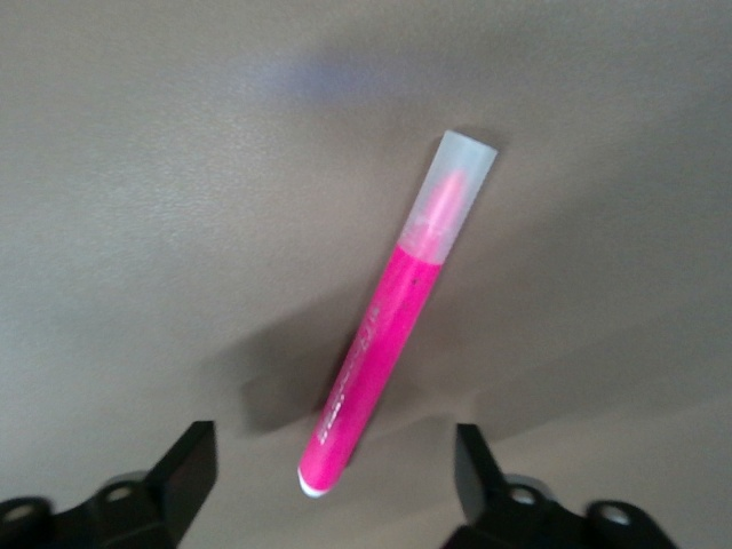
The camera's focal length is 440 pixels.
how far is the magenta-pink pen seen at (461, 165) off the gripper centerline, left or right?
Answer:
right: 3.7 centimeters
